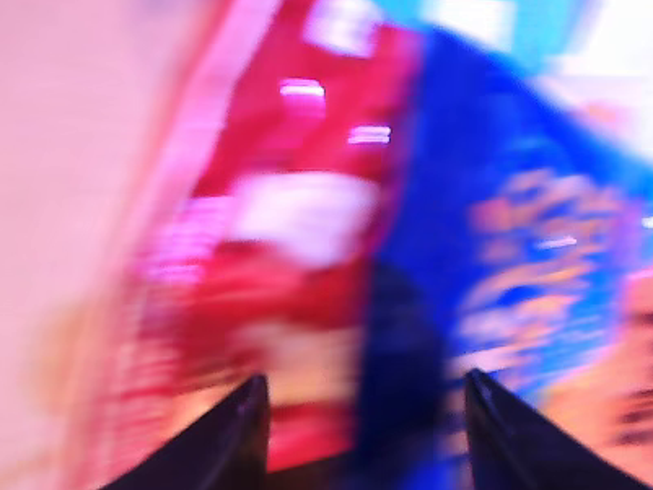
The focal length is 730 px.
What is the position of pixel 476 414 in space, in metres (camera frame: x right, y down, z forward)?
(0.024, 0.027, 0.119)

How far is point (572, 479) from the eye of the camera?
91 mm

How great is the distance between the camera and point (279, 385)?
0.503ft

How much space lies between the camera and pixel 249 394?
4.78 inches

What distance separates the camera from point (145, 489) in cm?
9.2

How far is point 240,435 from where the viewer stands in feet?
0.361

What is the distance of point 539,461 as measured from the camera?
0.315 ft

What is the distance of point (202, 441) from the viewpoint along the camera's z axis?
10.4 cm

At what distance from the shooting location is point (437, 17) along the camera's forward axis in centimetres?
20.1

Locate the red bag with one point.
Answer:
(272, 259)
